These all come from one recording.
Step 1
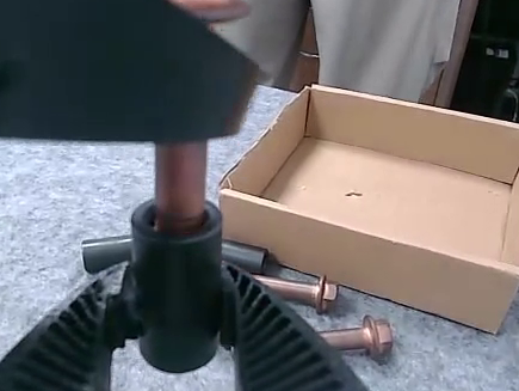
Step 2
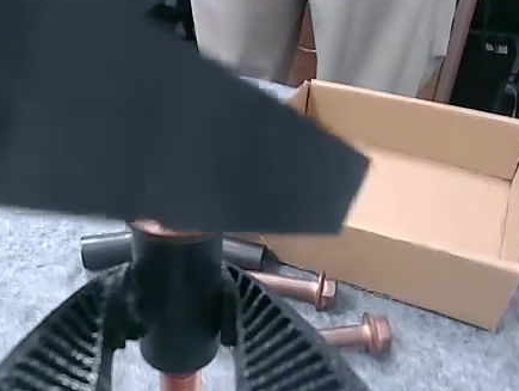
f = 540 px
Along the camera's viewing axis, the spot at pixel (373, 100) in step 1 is 394 mm out.
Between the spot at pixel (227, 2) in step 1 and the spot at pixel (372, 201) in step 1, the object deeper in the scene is the spot at pixel (372, 201) in step 1.
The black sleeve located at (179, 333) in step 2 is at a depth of 120 mm.
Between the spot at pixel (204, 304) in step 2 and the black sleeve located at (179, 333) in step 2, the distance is 9 mm.
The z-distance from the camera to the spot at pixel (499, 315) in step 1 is 262 mm.
